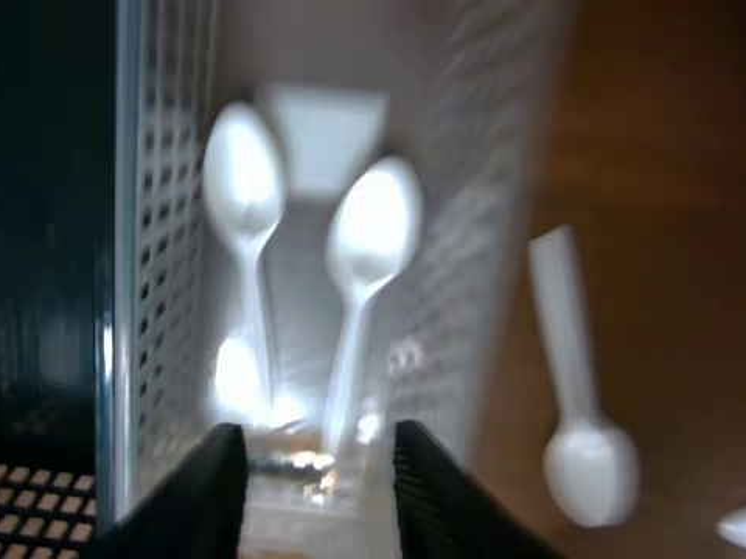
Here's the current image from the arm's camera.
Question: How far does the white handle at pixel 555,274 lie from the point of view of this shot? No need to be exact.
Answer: 10 inches

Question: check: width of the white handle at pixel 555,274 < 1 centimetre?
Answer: no

